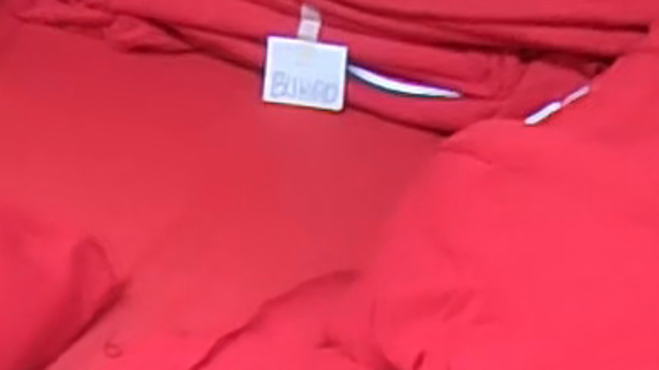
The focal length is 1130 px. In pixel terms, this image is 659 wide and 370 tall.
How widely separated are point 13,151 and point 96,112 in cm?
9.1

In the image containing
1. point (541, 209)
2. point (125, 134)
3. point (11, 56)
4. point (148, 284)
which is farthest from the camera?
point (11, 56)

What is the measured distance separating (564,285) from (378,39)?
0.268 meters

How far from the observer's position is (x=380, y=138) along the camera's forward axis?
0.712m

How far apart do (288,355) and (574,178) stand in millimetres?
156

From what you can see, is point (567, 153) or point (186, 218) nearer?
point (567, 153)

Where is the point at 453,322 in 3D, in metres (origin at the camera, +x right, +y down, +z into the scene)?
(0.054, 0.060, 0.496)

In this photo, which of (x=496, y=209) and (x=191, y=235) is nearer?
(x=496, y=209)

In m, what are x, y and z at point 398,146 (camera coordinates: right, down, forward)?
(0.043, -0.024, 0.707)

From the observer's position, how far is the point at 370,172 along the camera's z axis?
0.690 metres

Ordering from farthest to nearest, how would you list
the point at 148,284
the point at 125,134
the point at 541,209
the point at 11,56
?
the point at 11,56 > the point at 125,134 > the point at 148,284 > the point at 541,209

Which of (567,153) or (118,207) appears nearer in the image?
(567,153)

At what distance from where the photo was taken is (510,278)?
1.640 ft

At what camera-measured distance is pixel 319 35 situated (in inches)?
28.50

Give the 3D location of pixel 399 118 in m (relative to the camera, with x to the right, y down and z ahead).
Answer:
(0.045, -0.042, 0.726)

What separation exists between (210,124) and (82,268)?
0.538 feet

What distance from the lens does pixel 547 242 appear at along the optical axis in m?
0.505

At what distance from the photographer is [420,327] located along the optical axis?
1.643 feet

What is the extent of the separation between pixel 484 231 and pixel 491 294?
0.034 meters

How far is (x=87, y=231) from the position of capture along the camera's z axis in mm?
594

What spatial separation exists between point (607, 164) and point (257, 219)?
0.215 metres

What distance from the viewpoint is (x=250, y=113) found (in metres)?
0.722

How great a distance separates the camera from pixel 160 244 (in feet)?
2.035
